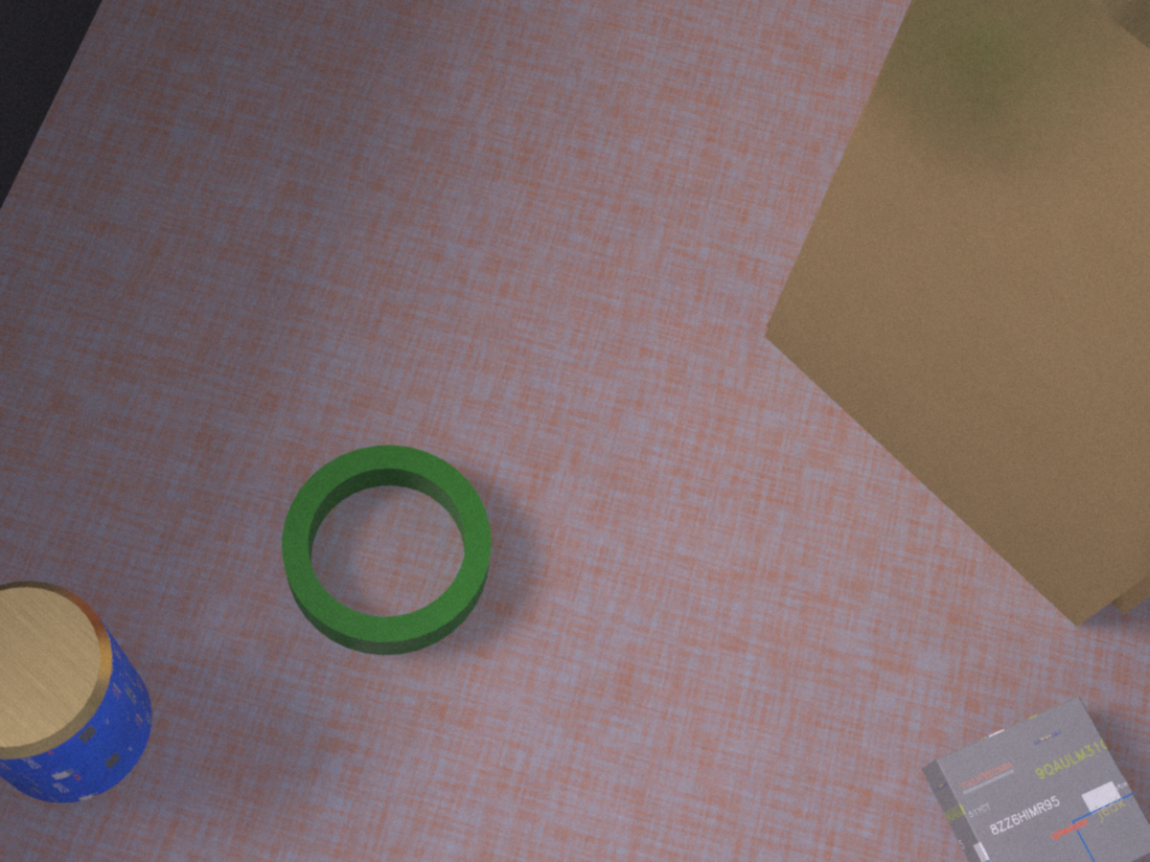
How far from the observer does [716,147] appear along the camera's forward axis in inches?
34.85

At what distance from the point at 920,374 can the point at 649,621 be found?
18.0cm

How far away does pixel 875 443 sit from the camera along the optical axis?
82.0cm

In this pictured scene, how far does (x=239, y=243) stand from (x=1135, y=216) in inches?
18.49

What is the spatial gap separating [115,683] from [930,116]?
40.5 centimetres

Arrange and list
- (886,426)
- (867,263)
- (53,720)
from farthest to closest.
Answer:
(886,426) → (867,263) → (53,720)

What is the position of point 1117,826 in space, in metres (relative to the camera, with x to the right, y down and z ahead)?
(0.255, 0.186, 0.725)

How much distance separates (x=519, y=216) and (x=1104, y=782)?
1.376ft

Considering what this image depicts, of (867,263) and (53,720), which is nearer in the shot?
(53,720)

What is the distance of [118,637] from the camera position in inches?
29.28

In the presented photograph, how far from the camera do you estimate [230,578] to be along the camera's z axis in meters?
0.760

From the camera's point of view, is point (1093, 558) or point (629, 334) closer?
point (1093, 558)

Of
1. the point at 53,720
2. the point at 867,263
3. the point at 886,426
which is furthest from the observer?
the point at 886,426

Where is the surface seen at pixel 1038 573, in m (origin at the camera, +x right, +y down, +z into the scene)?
(0.235, 0.072, 0.784)

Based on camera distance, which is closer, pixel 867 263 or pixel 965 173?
pixel 965 173

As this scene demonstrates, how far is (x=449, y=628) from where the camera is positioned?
750mm

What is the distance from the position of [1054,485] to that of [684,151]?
29.3cm

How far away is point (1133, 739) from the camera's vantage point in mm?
769

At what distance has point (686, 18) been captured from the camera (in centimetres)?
91.9

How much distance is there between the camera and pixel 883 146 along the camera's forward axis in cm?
65.4

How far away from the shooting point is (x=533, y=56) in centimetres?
89.9

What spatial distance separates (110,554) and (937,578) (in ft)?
1.365

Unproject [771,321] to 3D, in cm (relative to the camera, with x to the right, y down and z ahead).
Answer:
(10.5, -5.8, 82.3)
